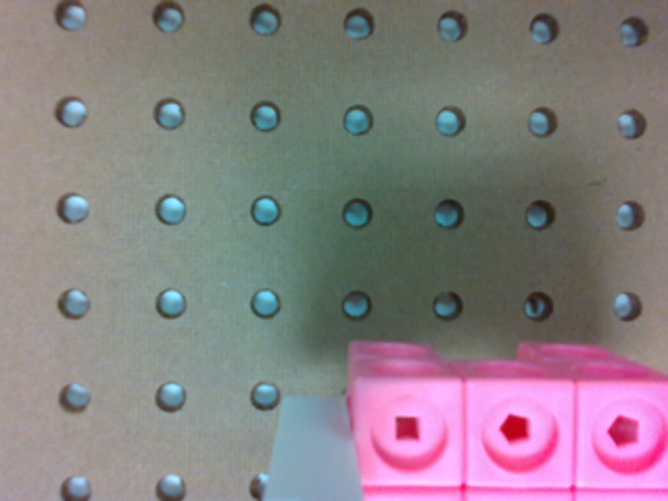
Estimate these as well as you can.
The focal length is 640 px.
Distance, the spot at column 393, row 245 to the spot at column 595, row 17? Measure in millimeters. around 84 mm
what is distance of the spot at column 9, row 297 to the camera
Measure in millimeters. around 171 mm
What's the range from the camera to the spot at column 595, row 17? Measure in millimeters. around 178 mm
